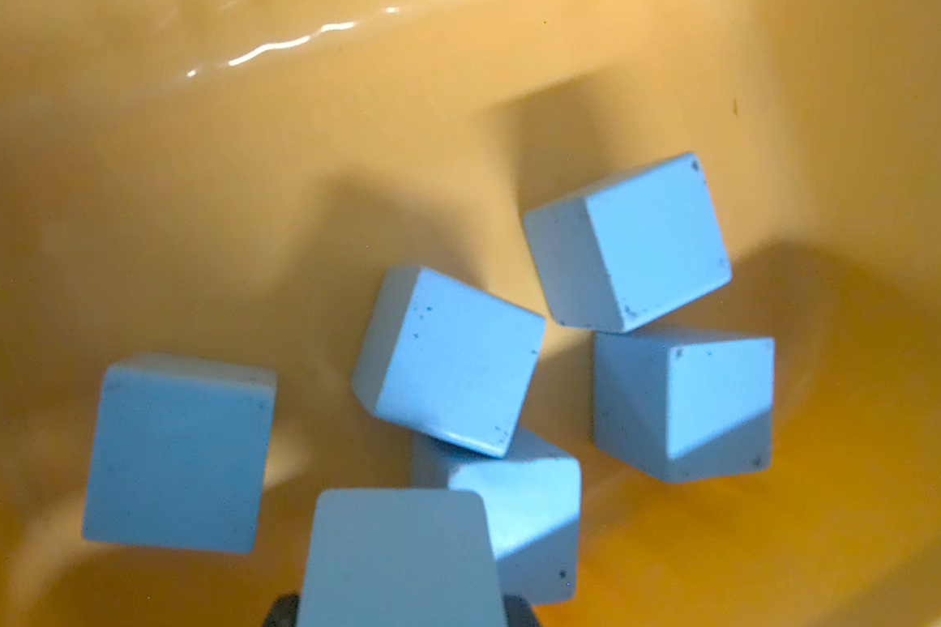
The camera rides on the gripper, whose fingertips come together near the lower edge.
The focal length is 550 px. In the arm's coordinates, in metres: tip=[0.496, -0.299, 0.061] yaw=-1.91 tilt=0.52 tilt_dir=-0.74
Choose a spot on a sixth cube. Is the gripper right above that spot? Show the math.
Sixth cube: at (394, 550)
Going straight down, the gripper lands at: (396, 614)
Gap right in the picture ≈ -0.004 m
Gap up in the picture ≈ 0.017 m
Picture right, in the arm's axes = (cos(yaw), sin(yaw)) = (cos(-1.91), sin(-1.91)) = (-0.333, -0.943)
Picture up, in the arm's axes = (-sin(yaw), cos(yaw)) = (0.943, -0.333)
Move = gap right · picture right + gap up · picture up = -0.004 · (-0.333, -0.943) + 0.017 · (0.943, -0.333) = (0.017, -0.002) m
Goal = tip + move = (0.496, -0.299) + (0.017, -0.002) = (0.513, -0.301) m
Distance to move = √(0.017² + (-0.002)²) = 0.017 m
Lined up (within 0.02 m)? 0.017 < 0.02, so yes
